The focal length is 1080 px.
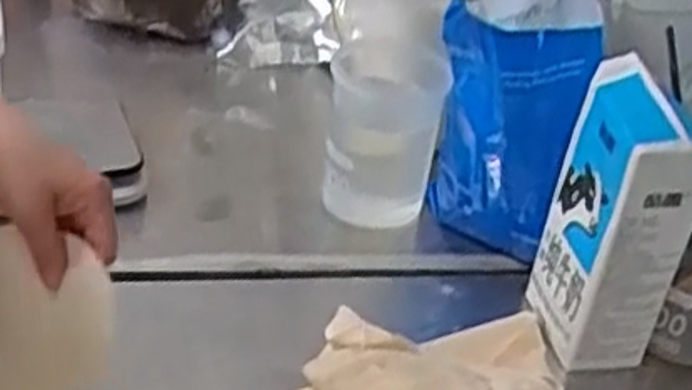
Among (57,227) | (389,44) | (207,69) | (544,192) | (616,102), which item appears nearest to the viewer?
(57,227)

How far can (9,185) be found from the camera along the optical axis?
655 millimetres

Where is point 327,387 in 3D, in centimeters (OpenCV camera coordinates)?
(-1.2, 12.6, 70.2)

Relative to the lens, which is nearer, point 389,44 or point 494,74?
point 494,74

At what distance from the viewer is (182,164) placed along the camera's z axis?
1001 mm

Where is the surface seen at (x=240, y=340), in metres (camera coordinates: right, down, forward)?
(-0.080, 0.111, 0.816)

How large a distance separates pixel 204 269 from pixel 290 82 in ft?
1.056

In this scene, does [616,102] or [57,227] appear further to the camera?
[616,102]

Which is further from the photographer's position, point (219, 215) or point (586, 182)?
point (219, 215)

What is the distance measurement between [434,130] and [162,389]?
1.007 feet

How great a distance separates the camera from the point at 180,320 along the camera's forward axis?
818mm

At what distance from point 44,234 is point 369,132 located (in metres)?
0.310

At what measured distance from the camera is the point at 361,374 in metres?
0.699

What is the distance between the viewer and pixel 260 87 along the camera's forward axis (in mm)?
1110

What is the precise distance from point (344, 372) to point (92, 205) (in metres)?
0.197

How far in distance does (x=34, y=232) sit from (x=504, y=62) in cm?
36.4

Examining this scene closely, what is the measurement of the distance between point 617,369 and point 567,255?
99 mm

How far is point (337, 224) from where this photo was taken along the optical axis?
926 millimetres

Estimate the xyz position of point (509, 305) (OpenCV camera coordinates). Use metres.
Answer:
(0.127, 0.087, 0.851)

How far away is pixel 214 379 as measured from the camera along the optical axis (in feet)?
2.555

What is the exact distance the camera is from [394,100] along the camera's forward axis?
2.882 feet

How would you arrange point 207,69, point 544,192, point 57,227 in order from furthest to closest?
point 207,69 → point 544,192 → point 57,227

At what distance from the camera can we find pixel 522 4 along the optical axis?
87.2 centimetres
